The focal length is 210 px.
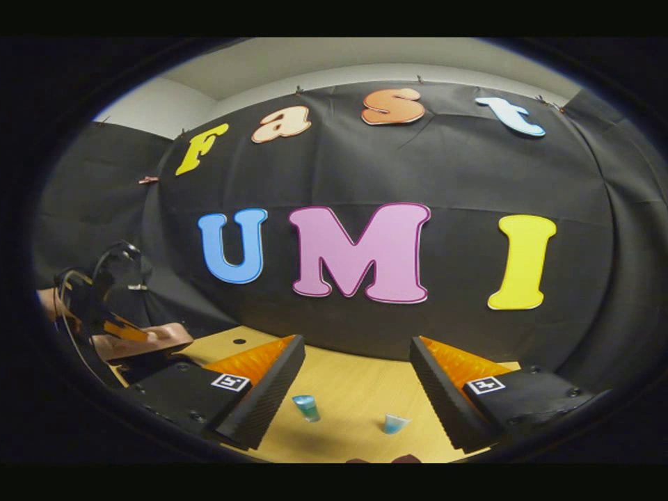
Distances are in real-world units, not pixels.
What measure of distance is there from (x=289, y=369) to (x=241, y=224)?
71.6 cm

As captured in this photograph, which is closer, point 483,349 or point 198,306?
point 483,349

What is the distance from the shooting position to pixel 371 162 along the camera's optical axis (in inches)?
20.78

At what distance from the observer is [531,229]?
1.177 feet

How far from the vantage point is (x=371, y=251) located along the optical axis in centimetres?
54.7

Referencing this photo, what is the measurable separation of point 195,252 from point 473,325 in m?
1.037

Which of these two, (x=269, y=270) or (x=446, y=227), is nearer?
(x=446, y=227)

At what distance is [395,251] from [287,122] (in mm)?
673

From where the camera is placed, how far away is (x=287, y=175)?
0.634 metres

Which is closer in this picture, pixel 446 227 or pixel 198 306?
pixel 446 227

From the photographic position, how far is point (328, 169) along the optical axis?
57.7cm

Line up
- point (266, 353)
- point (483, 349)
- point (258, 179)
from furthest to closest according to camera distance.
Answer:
point (258, 179) > point (483, 349) > point (266, 353)

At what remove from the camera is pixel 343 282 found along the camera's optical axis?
23.13 inches

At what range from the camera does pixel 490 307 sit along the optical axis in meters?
0.427

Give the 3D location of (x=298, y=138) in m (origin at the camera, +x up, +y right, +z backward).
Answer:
(0.438, -0.135, -0.613)

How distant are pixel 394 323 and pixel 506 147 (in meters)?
0.703

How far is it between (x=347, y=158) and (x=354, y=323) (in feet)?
1.810

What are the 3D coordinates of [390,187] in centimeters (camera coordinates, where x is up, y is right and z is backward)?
(19.0, 14.3, -51.5)

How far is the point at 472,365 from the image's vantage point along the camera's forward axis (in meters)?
0.077

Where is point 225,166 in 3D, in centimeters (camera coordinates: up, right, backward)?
(41.3, -47.1, -72.6)

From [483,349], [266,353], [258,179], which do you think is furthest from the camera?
[258,179]

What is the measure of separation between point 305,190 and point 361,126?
0.290 m

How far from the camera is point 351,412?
1.188 feet
